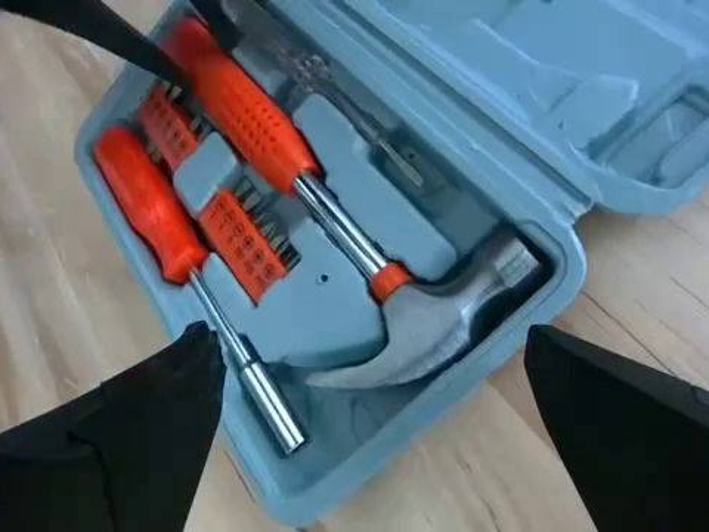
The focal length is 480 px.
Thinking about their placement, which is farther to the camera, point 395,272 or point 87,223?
point 87,223

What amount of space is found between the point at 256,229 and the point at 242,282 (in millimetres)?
20

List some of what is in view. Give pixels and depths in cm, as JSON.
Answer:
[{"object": "orange-handled screwdriver", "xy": [169, 238], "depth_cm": 18.7}]

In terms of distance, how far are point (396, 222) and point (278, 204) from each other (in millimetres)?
48

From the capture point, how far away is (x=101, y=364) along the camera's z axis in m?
0.227

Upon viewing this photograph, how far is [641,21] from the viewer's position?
5.49 inches

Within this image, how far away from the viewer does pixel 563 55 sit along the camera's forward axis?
14.7 cm

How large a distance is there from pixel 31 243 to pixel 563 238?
0.927 ft

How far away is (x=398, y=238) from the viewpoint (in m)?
0.150

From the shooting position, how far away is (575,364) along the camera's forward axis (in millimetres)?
88

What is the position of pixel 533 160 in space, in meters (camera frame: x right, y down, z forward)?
(0.051, -0.030, 0.137)

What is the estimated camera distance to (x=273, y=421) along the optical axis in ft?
0.513

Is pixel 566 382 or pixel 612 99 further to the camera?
pixel 612 99

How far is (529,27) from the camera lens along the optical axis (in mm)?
155

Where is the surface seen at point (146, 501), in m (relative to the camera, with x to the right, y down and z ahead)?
(-0.030, 0.035, 0.068)

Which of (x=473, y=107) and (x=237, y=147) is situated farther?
(x=237, y=147)

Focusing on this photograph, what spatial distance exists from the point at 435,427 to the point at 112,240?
0.183 m

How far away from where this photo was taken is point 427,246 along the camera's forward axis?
0.145m
